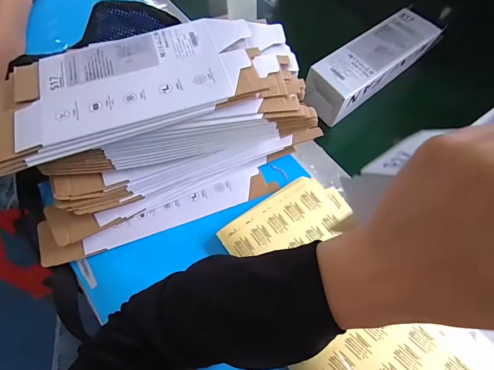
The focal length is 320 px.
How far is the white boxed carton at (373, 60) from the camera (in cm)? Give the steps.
Edge pixels: (308, 105), (423, 17)
True size ≈ 19.1 cm
Apparent size = √((423 − 308)² + (105 − 17)²) = 145 px
Distance = focal length × true size / apparent size = 320 × 19.1 / 145 = 42.2 cm
